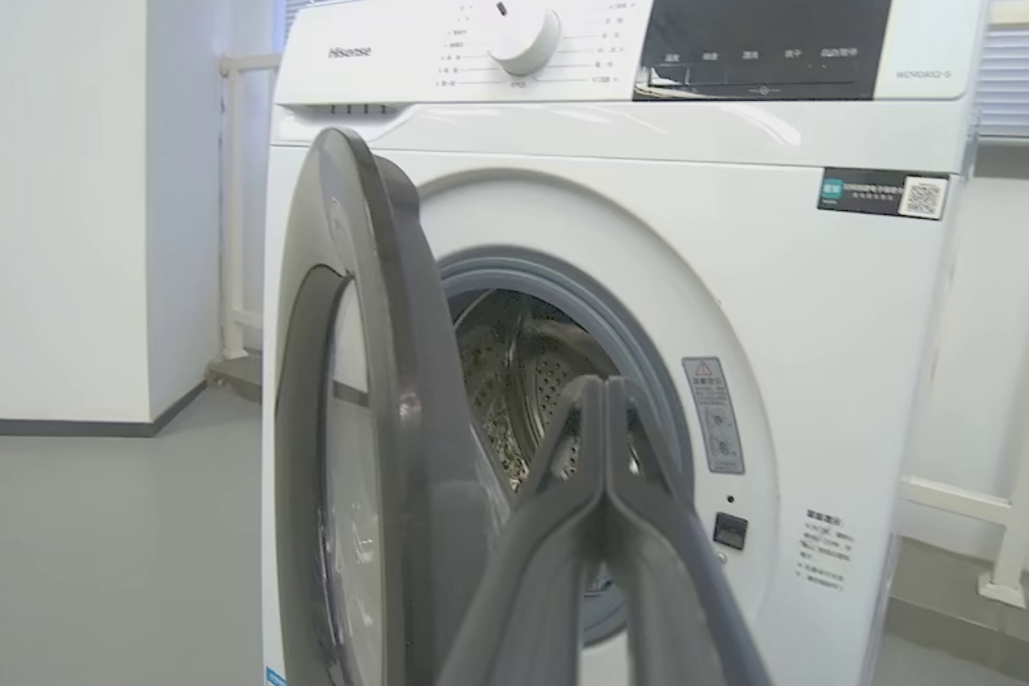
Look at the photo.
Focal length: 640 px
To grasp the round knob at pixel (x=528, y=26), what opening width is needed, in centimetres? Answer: That'd be about 4.3 centimetres.
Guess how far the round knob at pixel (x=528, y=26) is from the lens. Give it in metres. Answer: Somewhere near 0.421 metres.
